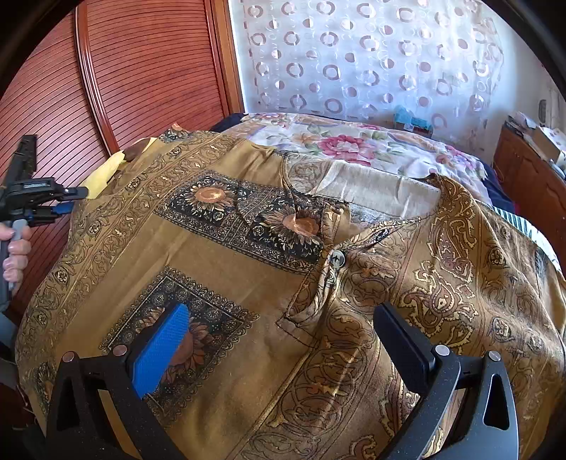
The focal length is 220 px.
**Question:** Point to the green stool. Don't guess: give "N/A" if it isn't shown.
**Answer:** N/A

**Question:** red-brown slatted wardrobe visible? Write 1 for yes and 0 for no.
**Answer:** 1

